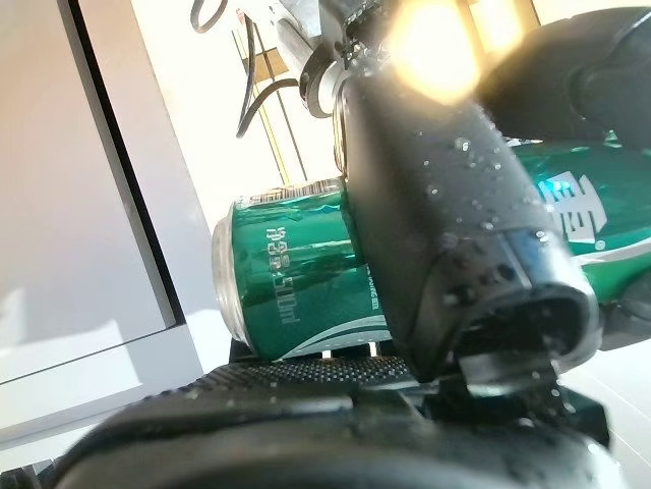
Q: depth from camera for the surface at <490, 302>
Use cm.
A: 4.2 cm, roughly.
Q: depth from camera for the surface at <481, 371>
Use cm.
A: 4.9 cm, roughly.
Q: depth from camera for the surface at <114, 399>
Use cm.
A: 29.8 cm, roughly.
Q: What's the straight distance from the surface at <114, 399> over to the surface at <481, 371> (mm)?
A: Looks like 360 mm.
